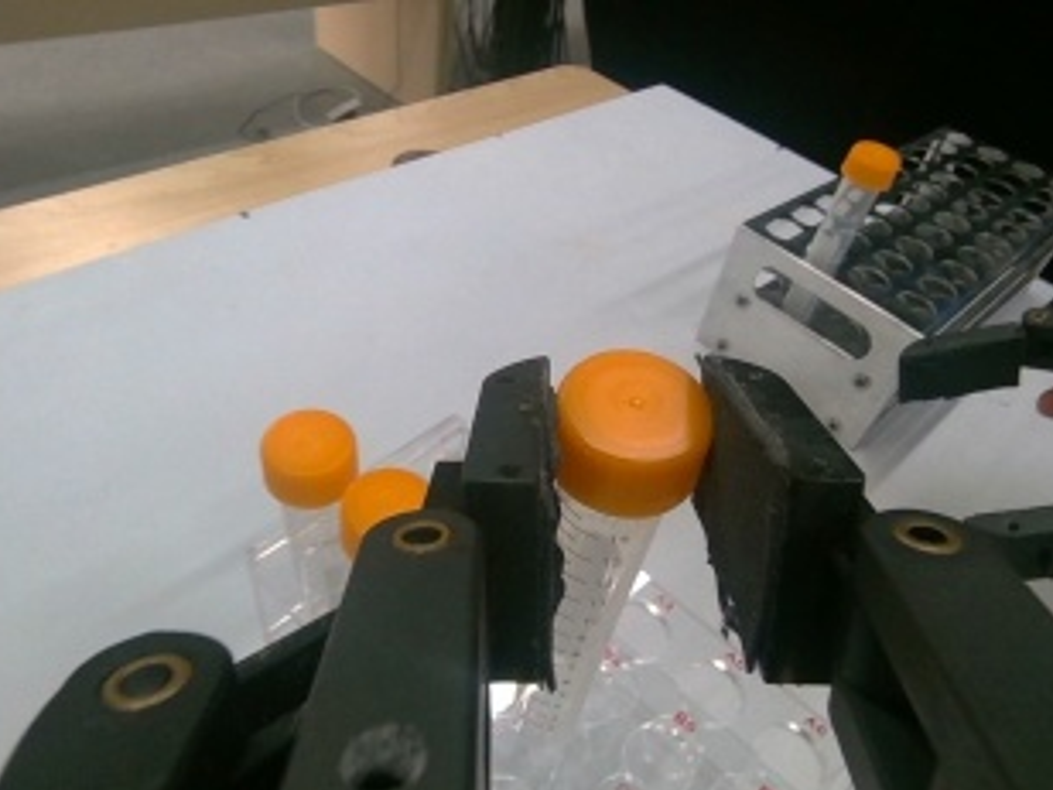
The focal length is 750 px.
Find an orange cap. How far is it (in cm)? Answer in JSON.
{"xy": [634, 405], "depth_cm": 9.9}
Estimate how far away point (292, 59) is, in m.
2.138
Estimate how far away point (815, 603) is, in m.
0.081
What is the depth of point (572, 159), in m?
0.530
